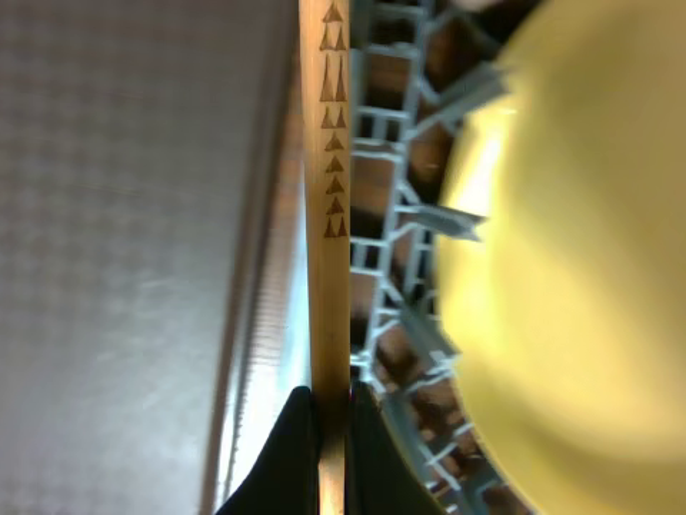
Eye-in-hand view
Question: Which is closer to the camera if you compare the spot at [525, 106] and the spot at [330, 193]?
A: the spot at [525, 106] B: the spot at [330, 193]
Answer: B

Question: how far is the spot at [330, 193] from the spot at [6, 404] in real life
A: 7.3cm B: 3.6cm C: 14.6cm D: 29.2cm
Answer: D

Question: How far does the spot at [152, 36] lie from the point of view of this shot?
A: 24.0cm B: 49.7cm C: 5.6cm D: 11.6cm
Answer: A

